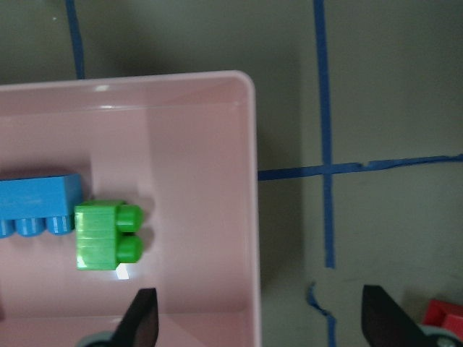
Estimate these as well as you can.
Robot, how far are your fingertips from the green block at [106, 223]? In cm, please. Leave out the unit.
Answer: 20.4
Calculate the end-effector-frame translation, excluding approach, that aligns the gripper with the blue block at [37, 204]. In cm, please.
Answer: 19.5 to the left, 1.2 up
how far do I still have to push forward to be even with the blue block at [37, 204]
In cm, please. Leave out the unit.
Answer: 15.6
